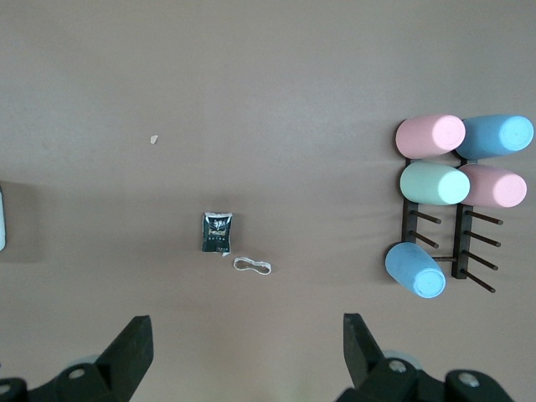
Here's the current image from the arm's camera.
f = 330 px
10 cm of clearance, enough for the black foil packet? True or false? True.
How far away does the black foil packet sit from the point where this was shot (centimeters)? Somewhere near 60.0 cm.
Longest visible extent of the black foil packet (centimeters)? About 7.4 cm, I think.
